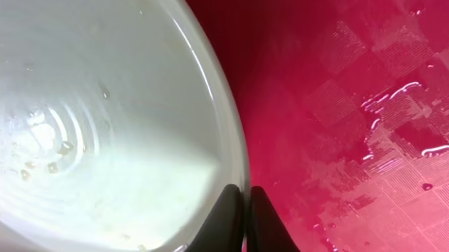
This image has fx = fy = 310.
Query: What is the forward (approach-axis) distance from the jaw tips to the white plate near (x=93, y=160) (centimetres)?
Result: 2.1
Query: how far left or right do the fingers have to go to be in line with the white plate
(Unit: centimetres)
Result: 5.6 to the left
